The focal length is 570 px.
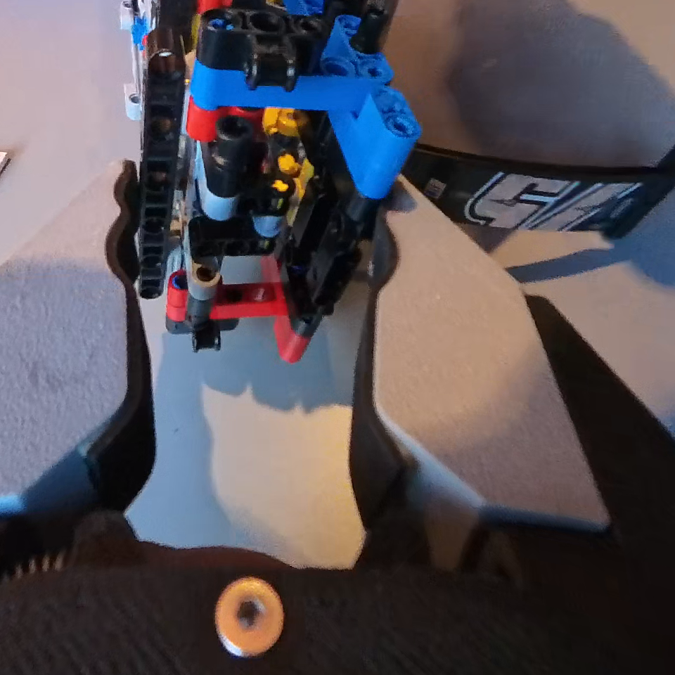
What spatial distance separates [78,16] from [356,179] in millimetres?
261

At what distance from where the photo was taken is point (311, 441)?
0.176 metres

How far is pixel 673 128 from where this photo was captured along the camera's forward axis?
0.207 meters

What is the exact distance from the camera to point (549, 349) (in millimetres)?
90

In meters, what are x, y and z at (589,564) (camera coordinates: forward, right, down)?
(0.068, 0.025, 0.021)

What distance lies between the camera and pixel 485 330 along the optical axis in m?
0.091

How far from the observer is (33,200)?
0.720 feet

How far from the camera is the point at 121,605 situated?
0.179ft

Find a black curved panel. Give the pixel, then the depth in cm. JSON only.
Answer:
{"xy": [553, 197], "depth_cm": 16.4}

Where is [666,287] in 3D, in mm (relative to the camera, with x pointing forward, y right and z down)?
(186, 96, -19)

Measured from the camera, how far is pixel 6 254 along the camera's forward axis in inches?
8.26

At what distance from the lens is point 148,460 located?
8.1cm

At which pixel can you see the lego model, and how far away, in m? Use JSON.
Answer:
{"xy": [260, 131], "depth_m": 0.109}
